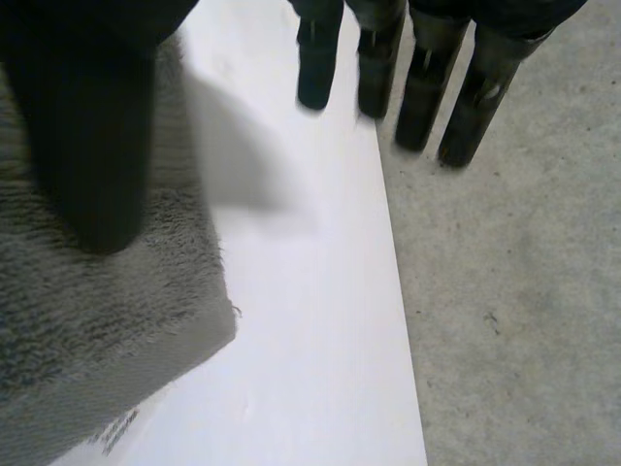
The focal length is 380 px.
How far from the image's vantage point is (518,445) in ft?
1.511

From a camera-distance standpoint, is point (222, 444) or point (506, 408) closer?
point (222, 444)

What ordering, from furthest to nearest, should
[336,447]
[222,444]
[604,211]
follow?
[604,211], [336,447], [222,444]

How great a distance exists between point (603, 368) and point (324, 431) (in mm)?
366

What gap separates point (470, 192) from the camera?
0.483 meters

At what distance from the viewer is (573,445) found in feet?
1.431

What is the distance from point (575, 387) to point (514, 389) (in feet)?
0.208

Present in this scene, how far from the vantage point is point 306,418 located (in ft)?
0.753

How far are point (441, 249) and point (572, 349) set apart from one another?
18.2cm

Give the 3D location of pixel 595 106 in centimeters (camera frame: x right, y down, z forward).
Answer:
(32.4, -13.9, 42.5)

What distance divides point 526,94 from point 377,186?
20.7cm

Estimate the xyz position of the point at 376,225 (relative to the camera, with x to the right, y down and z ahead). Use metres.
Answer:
(0.083, -0.005, 0.454)

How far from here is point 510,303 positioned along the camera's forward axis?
46.4 cm

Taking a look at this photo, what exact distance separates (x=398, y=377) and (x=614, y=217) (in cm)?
29.8

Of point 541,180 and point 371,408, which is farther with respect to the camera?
point 541,180

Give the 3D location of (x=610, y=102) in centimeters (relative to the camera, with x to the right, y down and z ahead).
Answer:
(33.6, -14.1, 41.9)

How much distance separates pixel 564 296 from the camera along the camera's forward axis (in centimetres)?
43.9

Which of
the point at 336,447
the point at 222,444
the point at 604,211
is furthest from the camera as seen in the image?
the point at 604,211

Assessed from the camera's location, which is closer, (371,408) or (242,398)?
(242,398)

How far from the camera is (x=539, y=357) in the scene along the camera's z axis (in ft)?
1.478

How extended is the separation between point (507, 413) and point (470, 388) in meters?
0.049

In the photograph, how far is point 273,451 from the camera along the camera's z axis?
194 millimetres

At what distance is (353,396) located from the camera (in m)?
0.303
